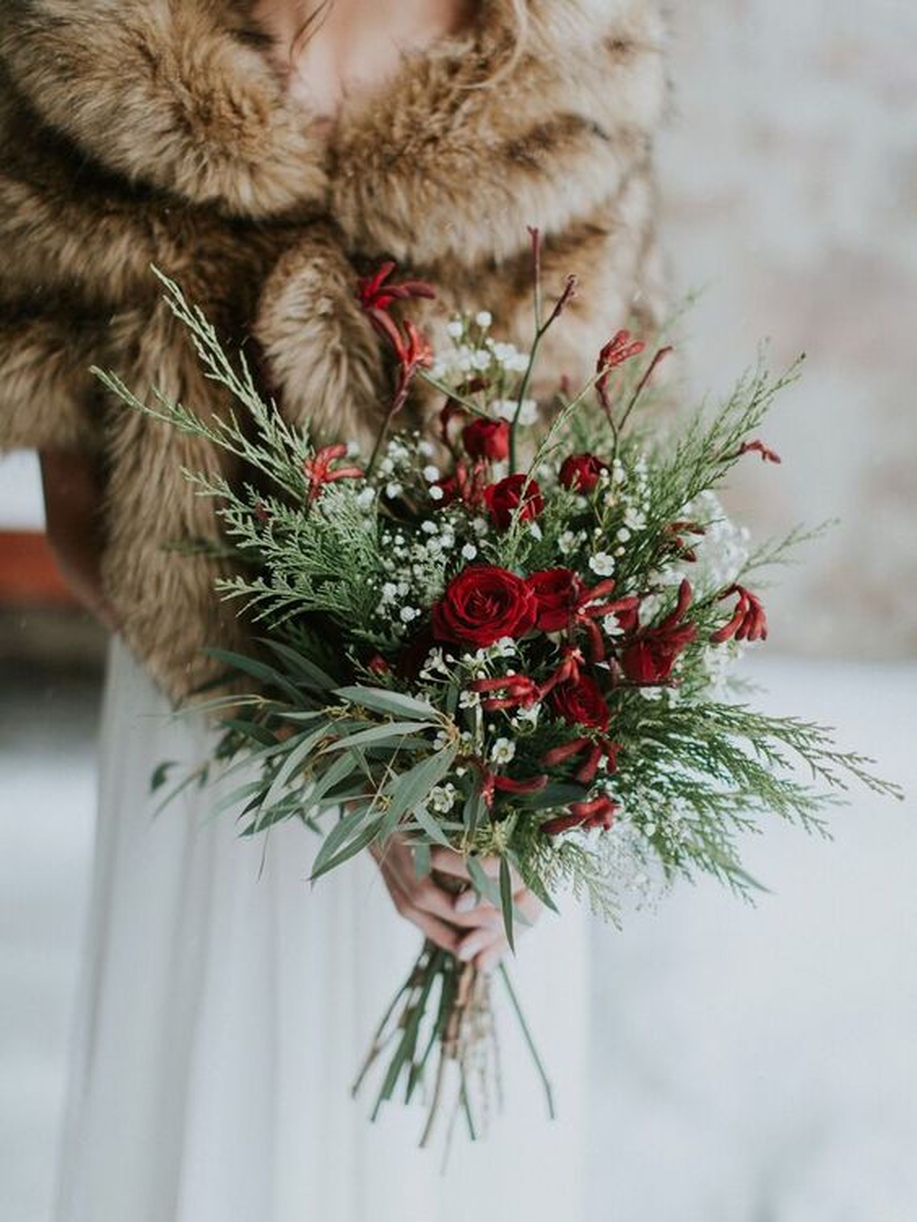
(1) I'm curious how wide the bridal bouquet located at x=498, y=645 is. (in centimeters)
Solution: 37.7 cm
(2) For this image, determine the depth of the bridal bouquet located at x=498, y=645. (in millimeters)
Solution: 899 mm
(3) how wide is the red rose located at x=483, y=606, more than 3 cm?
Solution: yes
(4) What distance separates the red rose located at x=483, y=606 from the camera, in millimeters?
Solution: 880 mm
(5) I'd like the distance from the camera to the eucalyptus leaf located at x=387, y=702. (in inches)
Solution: 35.3 in
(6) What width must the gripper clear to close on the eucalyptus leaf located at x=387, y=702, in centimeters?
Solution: 1.1 cm
